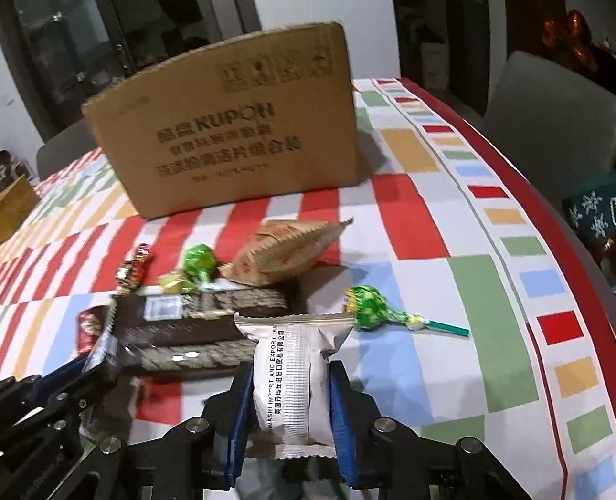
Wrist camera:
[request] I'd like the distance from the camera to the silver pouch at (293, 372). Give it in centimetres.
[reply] Looks like 9.7 cm.
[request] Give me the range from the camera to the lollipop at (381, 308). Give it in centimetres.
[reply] Estimated at 15.7 cm.
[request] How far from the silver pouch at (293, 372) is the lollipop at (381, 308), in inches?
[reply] Just about 3.0 in.
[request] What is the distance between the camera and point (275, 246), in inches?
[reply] I'd estimate 6.4 in.
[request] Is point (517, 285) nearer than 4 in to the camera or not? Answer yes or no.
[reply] No
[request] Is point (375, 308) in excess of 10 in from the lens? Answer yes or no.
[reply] No
